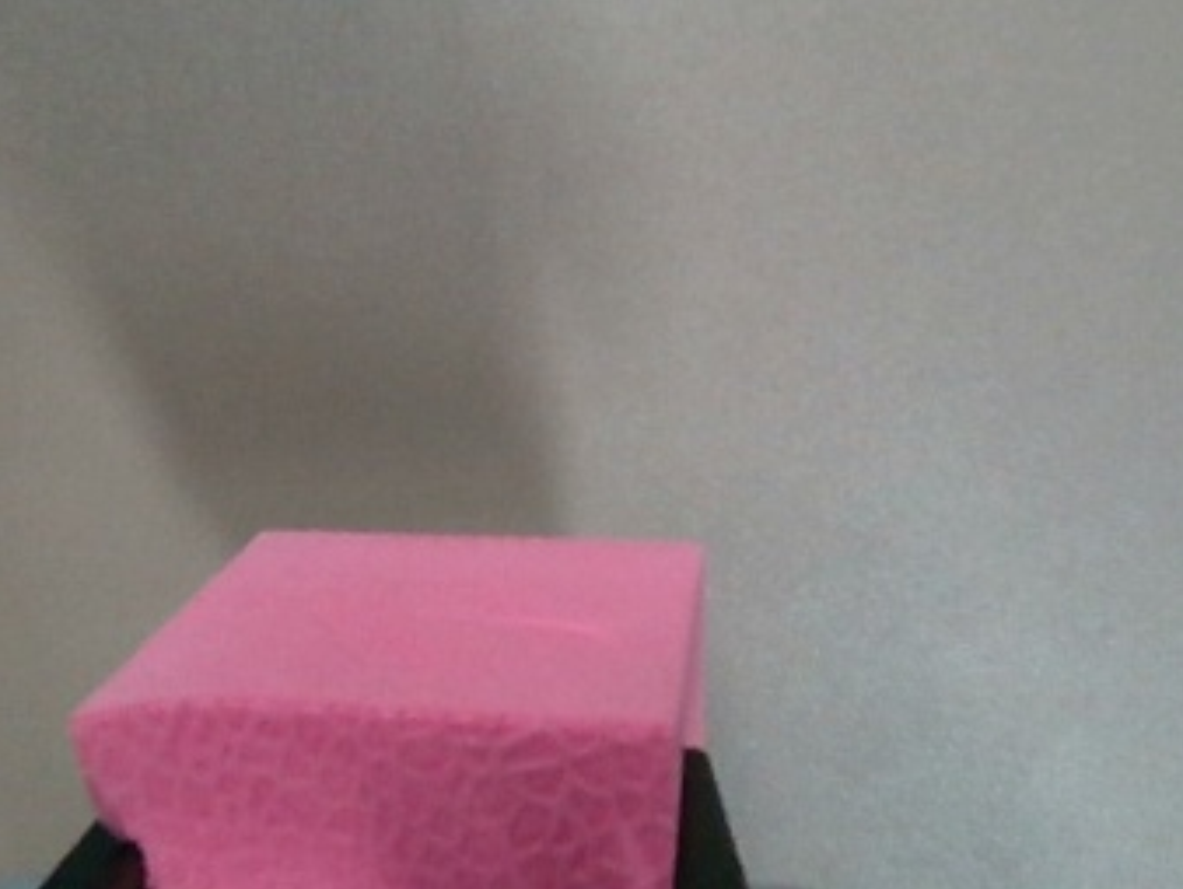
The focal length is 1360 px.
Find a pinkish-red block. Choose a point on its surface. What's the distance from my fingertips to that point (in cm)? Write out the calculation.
Where the fingertips would meet: pixel (426, 860), depth ~ 16.4 cm
Pinkish-red block: pixel (386, 761), depth ~ 12.3 cm
Ahead = object depth - fingertip depth = 12.3 - 16.4 = -4.1 cm
Right of the fingertips ~ -0.1 cm
Down from the fingertips ~ -2.5 cm
Distance = sqrt(ahead**2 + right**2 + down**2) = sqrt((-4.1)**2 + (-0.1)**2 + (-2.5)**2) = 4.8 cm
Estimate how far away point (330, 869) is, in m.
0.127
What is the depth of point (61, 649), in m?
0.265
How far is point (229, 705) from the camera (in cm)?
12.5
